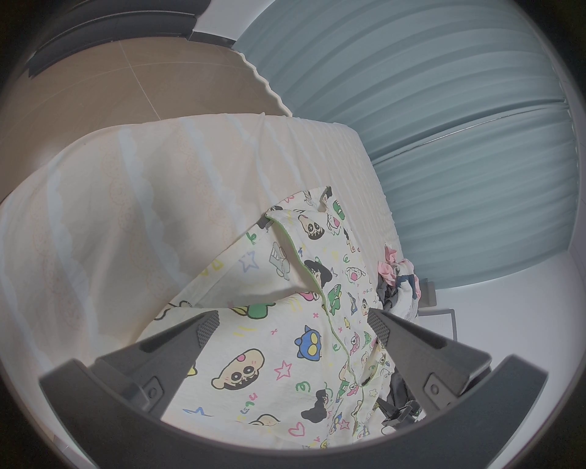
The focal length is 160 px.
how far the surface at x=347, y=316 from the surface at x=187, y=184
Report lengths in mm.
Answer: 321 millimetres.
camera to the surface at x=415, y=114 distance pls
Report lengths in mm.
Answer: 737 millimetres.
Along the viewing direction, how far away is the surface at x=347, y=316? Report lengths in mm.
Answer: 271 millimetres.
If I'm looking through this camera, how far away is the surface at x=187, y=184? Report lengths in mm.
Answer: 129 millimetres.
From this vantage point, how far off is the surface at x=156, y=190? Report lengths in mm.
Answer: 107 millimetres.
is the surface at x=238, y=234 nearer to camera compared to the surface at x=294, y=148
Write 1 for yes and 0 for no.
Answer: 1
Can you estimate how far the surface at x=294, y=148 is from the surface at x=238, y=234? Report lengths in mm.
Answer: 227 millimetres.
